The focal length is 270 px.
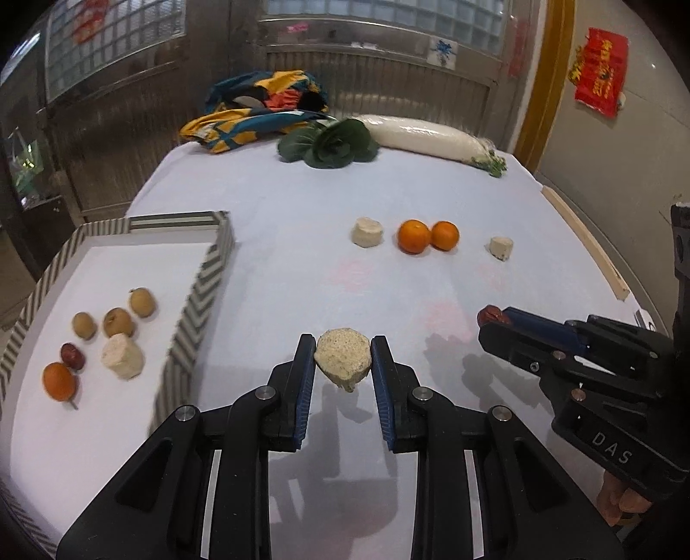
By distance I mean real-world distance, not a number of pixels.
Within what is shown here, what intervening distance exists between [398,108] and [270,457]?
29.58 inches

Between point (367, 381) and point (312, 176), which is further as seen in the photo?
point (312, 176)

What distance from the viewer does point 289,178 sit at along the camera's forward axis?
349 millimetres

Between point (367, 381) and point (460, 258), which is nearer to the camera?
point (367, 381)

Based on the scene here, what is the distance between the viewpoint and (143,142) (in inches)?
21.62

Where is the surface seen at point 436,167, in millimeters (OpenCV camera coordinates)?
(172, -206, 429)

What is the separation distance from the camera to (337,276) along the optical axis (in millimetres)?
228

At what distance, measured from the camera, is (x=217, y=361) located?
16.3 centimetres

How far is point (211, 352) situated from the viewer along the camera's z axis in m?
0.17

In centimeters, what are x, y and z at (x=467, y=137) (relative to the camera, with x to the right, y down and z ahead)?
(25.5, -29.3, 43.9)

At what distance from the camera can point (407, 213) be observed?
30.8 centimetres

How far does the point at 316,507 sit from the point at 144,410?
0.413 ft

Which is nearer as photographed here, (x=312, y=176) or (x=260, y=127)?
(x=312, y=176)

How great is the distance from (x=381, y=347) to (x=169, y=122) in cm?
80.7

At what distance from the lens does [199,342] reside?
16.5cm

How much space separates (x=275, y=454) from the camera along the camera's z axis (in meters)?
0.13

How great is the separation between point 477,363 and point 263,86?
60.8 centimetres

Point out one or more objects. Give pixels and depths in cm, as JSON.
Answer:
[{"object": "table", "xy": [279, 266], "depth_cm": 22.9}, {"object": "pale speckled chunk", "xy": [343, 361], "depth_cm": 10.8}]
